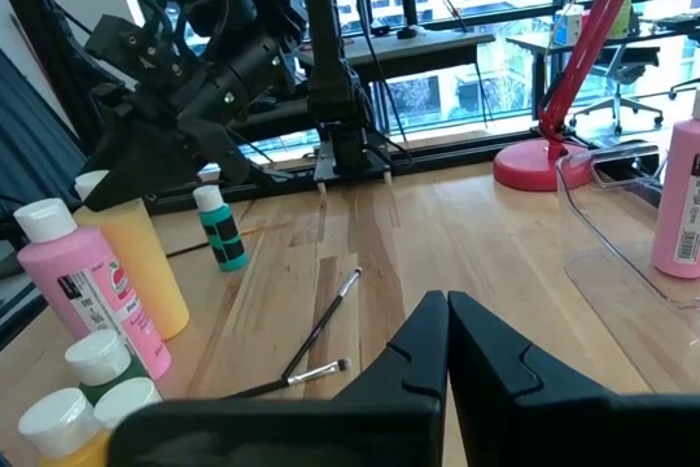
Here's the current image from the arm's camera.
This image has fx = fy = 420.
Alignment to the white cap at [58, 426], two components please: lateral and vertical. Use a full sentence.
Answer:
Lining the jaws up with the white cap at [58, 426] requires a translation of 18.2 cm to the left and 10.3 cm down.
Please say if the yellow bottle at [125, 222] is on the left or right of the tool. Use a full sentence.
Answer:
Compared with the jaws, the yellow bottle at [125, 222] is off to the left.
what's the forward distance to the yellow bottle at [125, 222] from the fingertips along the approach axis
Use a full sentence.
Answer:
Moving straight along its axis, the tool tip reaches the level of the yellow bottle at [125, 222] after 21.8 cm.
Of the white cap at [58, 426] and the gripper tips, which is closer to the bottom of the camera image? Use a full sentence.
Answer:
The white cap at [58, 426] is closer to the bottom edge than the gripper tips.
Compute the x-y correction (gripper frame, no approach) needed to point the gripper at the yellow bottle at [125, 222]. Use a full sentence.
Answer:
The sideways and vertical offset from the gripper's axis to the yellow bottle at [125, 222] is 23.9 cm to the left and 5.2 cm down.
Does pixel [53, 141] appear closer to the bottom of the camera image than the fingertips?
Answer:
No.
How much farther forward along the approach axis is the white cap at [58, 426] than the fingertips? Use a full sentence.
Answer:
The remaining forward travel before the fingers are even with the white cap at [58, 426] is 6.1 cm.
